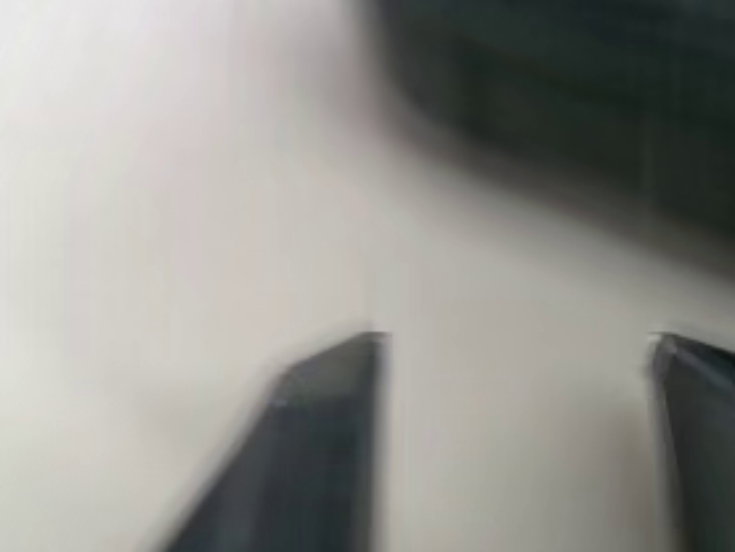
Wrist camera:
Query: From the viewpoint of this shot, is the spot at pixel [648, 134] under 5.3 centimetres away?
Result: No.
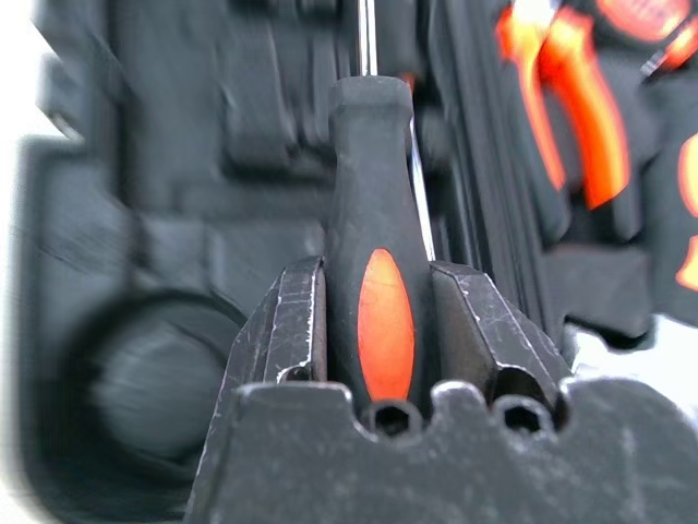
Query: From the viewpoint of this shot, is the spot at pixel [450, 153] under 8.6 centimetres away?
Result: No.
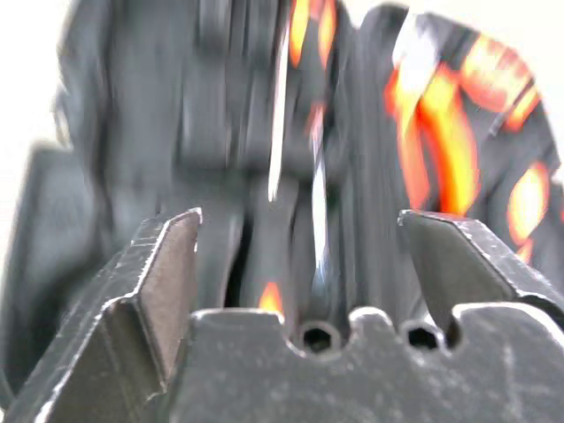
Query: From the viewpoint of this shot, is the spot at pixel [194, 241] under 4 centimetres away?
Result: No.
